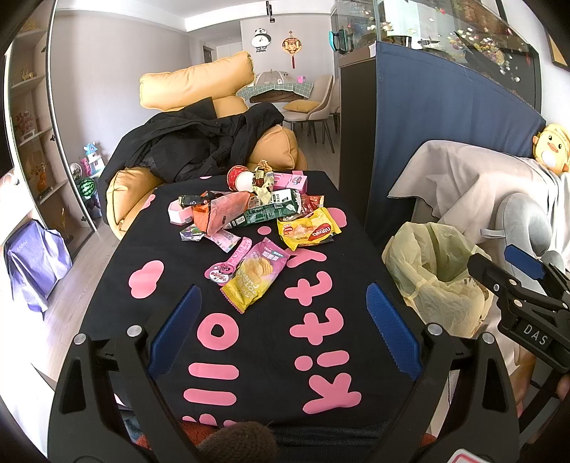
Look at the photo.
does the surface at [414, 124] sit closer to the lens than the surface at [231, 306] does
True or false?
False.
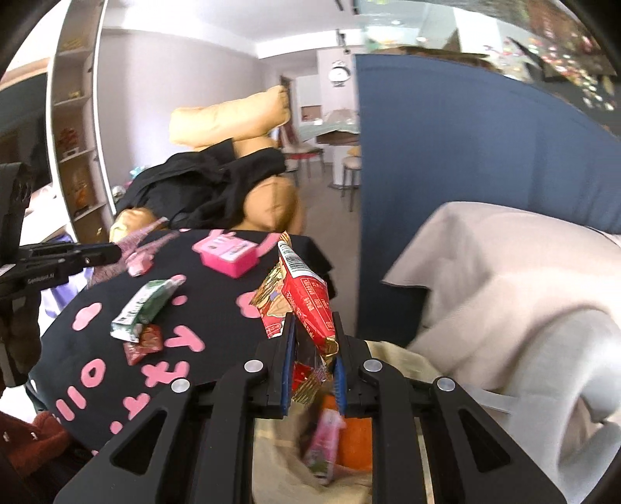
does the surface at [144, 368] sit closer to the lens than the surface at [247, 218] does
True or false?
True.
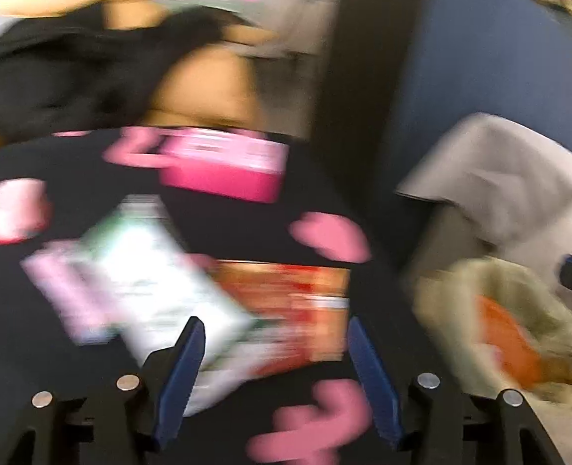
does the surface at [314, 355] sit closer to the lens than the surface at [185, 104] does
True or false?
True.
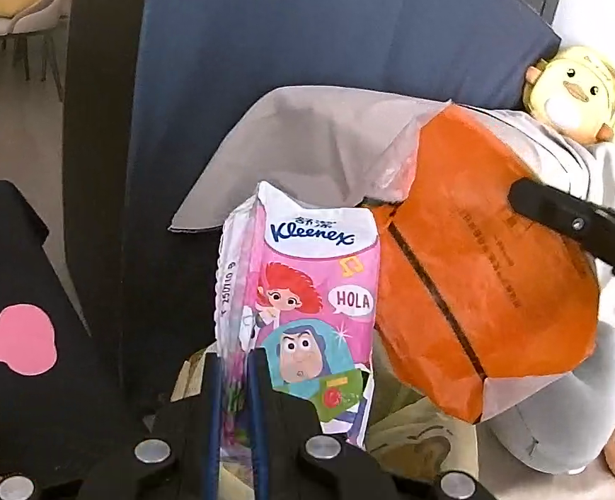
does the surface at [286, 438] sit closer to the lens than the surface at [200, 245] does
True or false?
True.
